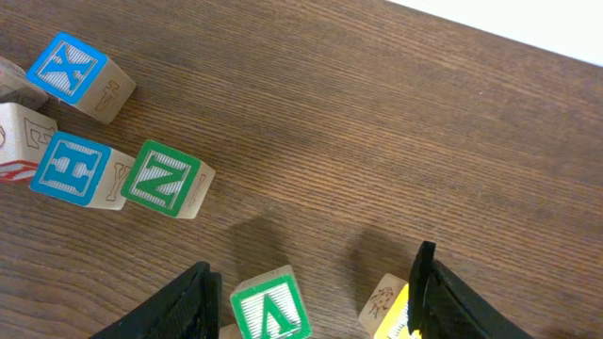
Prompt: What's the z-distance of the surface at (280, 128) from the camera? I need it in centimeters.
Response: 18

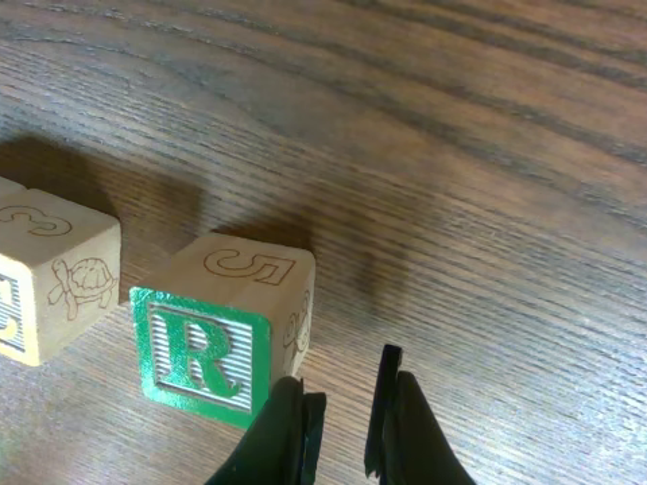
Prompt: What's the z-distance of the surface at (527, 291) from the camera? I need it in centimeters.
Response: 10

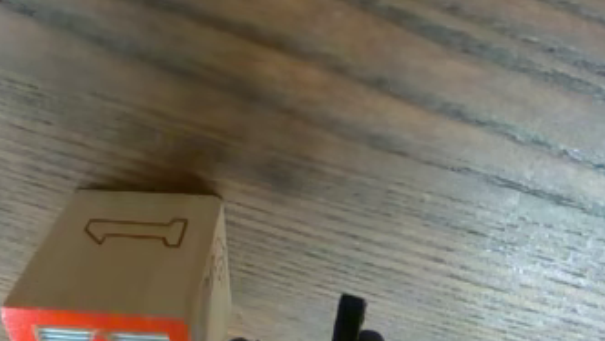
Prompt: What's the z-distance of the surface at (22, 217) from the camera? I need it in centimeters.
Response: 12

